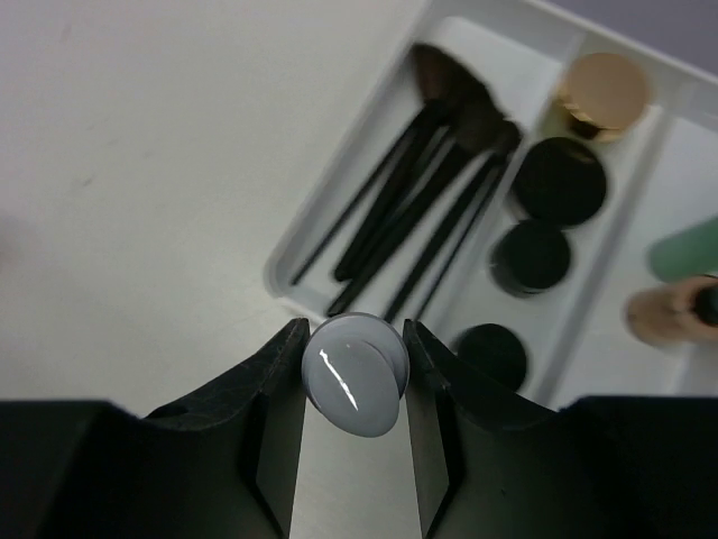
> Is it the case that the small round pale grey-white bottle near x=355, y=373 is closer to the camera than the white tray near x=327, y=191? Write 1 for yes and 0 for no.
1
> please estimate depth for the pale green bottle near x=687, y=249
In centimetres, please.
27.1 cm
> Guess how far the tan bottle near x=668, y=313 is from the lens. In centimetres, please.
25.6 cm
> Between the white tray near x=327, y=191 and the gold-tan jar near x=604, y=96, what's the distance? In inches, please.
7.4 in
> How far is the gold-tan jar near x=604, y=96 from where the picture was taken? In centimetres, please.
28.0 cm
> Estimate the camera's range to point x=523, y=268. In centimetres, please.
26.9 cm
